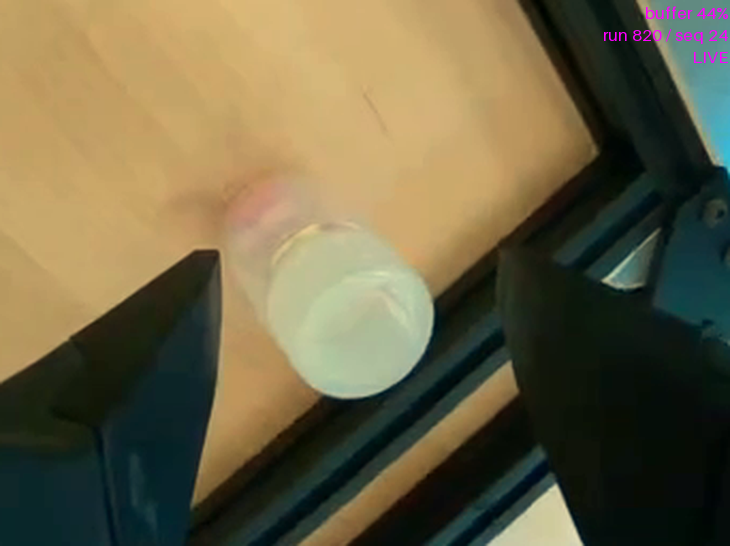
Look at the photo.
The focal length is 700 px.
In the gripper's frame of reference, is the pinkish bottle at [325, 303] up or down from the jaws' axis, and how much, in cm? 1.6 cm down
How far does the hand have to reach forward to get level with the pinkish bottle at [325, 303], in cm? 2.5 cm
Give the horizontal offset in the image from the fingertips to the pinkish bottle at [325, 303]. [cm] 0.3 cm left
